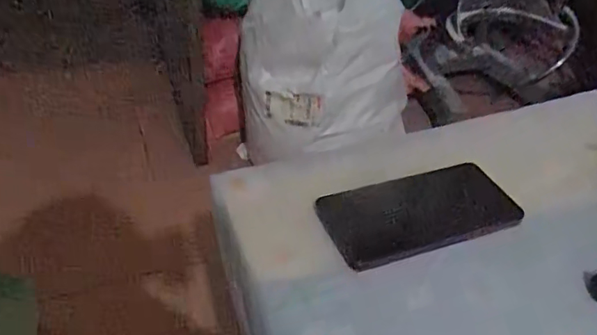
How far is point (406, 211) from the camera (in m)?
0.438
